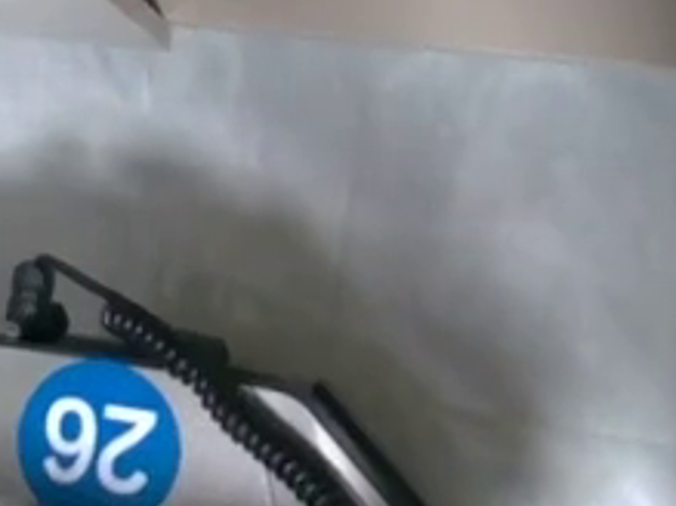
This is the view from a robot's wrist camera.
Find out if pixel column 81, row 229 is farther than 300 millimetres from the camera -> yes
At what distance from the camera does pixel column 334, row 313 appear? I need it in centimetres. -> 78.6 centimetres
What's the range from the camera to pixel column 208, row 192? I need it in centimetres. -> 78.4 centimetres
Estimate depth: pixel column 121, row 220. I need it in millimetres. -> 797 millimetres
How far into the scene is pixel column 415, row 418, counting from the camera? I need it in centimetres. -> 78.4 centimetres
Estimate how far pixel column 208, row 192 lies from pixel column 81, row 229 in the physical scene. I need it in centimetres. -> 11.0 centimetres
